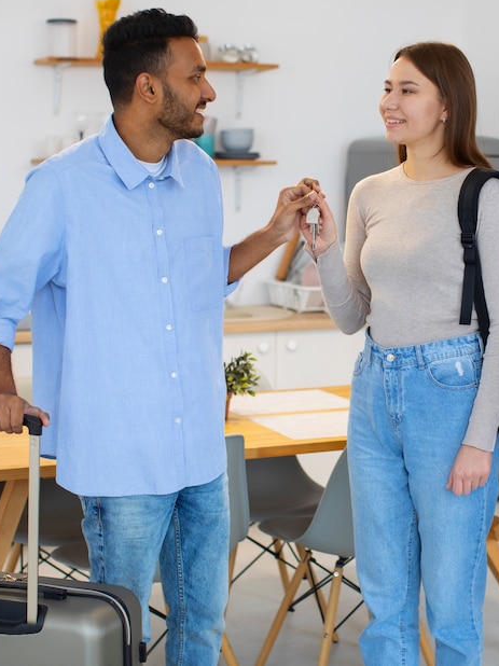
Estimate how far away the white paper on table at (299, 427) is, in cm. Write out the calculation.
Edges: (251, 419), (349, 413)
Physical span ≈ 28.8 cm
Span in the image = sqrt((349 - 251)^2 + (419 - 413)^2) = 98 px
Focal length ≈ 1080 px
Depth = focal length * physical span / span in the image = 1080 * 28.8 / 98 = 317.4 cm
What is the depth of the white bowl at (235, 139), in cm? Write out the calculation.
Edges: (220, 141), (253, 141)
Physical span ≈ 15.0 cm
Span in the image = 253 - 220 = 33 px
Depth = focal length * physical span / span in the image = 1080 * 15.0 / 33 = 490.9 cm
